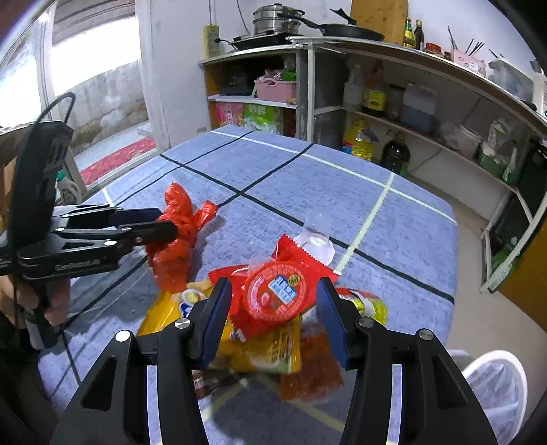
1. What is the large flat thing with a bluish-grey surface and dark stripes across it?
It is a table with a striped covering or top.
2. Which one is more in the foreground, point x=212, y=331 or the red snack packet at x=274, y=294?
point x=212, y=331
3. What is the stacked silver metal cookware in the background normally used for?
Cooking food.
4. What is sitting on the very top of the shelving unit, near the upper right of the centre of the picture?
It is a black frying pan.
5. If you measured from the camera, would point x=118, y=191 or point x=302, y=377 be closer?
point x=302, y=377
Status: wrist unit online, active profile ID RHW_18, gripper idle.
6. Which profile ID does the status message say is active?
RHW_18
